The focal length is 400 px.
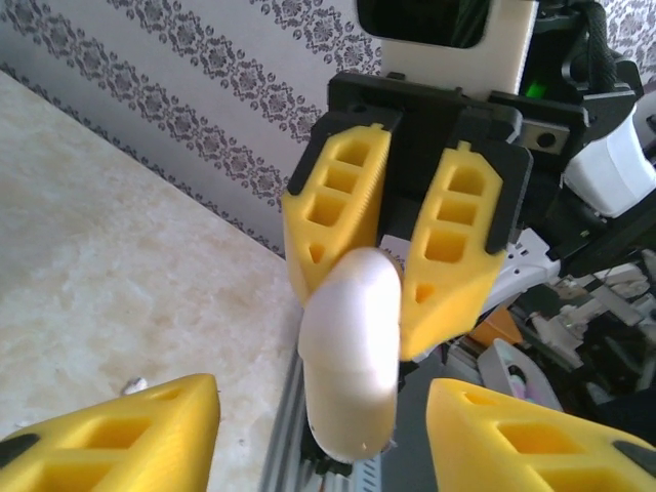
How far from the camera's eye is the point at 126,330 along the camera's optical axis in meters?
0.441

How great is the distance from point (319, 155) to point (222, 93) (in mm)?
619

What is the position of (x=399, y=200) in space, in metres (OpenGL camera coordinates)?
(0.034, 0.021, -0.176)

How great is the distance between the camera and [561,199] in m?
0.438

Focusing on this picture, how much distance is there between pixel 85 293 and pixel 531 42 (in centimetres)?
46.8

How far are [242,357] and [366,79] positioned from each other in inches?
16.88

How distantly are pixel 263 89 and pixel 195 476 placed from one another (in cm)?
67.7

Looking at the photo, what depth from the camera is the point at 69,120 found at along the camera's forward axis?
64.5cm

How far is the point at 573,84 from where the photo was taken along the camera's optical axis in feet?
0.699

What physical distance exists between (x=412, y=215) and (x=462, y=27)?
77 millimetres

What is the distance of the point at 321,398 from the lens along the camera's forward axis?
0.091 meters

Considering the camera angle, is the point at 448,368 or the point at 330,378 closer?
the point at 330,378

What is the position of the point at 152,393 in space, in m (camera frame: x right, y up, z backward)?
(-0.033, -0.028, -0.079)

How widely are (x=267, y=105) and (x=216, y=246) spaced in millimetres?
255

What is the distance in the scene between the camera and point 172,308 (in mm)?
502

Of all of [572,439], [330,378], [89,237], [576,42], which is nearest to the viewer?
[572,439]

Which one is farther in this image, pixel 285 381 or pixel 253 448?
pixel 285 381

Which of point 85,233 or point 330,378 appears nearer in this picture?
point 330,378

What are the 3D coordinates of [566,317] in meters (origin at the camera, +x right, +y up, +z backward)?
(0.818, -0.226, -1.333)

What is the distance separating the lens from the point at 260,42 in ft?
2.097

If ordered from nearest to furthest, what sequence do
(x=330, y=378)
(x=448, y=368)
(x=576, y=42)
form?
(x=330, y=378) < (x=576, y=42) < (x=448, y=368)

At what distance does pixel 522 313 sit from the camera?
1.302 metres

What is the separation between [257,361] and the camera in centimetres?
52.5
